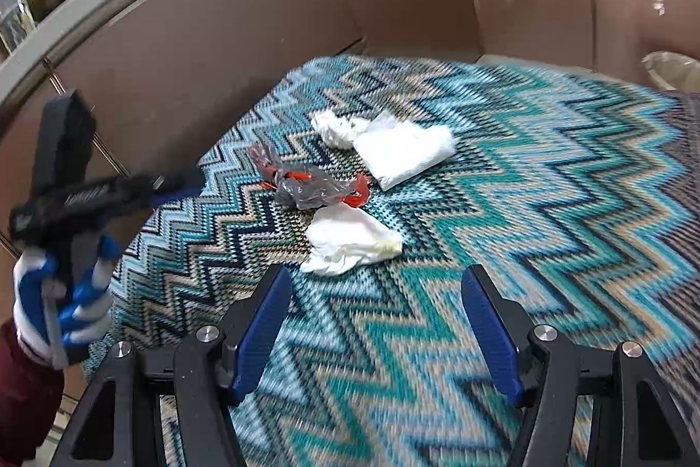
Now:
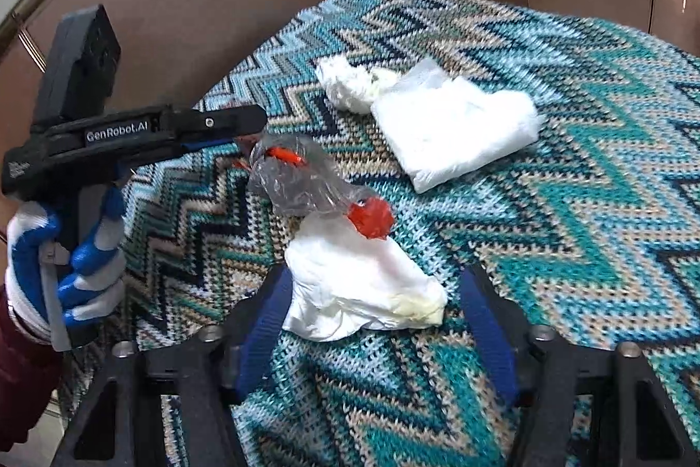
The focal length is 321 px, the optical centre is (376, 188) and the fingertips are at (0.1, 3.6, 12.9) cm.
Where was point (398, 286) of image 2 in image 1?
[375, 237]
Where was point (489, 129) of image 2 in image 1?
[423, 150]
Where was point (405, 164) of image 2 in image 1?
[375, 175]
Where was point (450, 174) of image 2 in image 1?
[402, 178]
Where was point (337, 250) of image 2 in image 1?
[339, 222]
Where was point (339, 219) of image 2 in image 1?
[339, 206]
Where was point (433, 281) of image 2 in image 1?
[395, 232]
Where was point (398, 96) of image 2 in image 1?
[368, 135]
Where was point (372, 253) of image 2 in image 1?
[360, 221]
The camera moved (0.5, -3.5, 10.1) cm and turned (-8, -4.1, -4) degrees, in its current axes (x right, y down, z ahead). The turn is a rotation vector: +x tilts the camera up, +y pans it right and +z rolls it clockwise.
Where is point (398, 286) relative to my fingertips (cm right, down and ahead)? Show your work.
Match in image 1: (375, 237)
Lens distortion: small
Without the rotation = (375, 237) rotated by (8, 4.1, 4) degrees = (396, 192)
Shift in y = 192 - 286 = -94 px
Pixels from centre = 192 - 188 = 4 px
Depth = (focal length × move down - pixels from centre × move ahead) / shift = (321 × (-3.5) - 4 × 10.1) / (-94) = (-1123.5 - 40.4) / (-94) = -1163.9 / (-94) = 12.4 cm
Right of the camera ≈ 0.9 cm
Down from the camera ≈ 3.9 cm
Offset = (right, down, depth) - fingertips = (0.9, 3.9, 12.4) - (0.1, 3.6, 12.9) = (0.8, 0.3, -0.5) cm
Would closing now pinch that exact spot? yes
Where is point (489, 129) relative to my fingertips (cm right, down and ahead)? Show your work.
Match in image 1: (423, 150)
Lens distortion: too large to triangulate
Depth ≈ 14.1 cm
Right of the camera ≈ 5.3 cm
Down from the camera ≈ -2.7 cm
Offset = (right, down, depth) - fingertips = (5.3, -2.7, 14.1) - (0.1, 3.6, 12.9) = (5.2, -6.3, 1.2) cm
Would closing now pinch that exact spot? no
